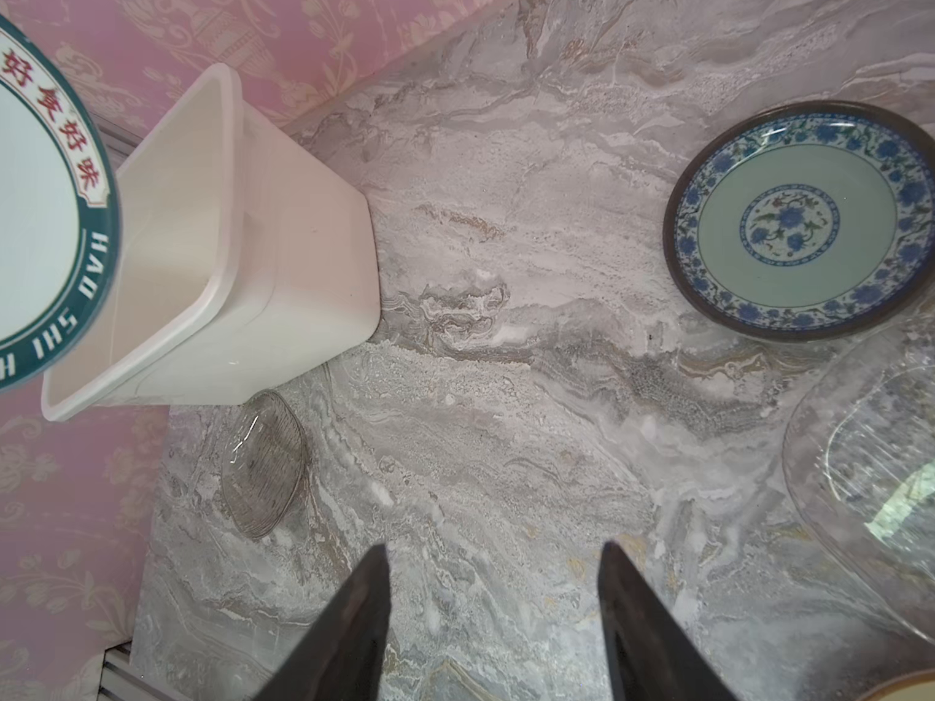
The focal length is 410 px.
> Pushing the white plastic bin located at 244,290 from its right side in the image, would it travel toward the middle or the edge of the photo?
The edge
> Compared with the spot now at the image centre, does the white plastic bin located at 244,290 slip out of the picture earlier or later when the camera turns right?
Earlier
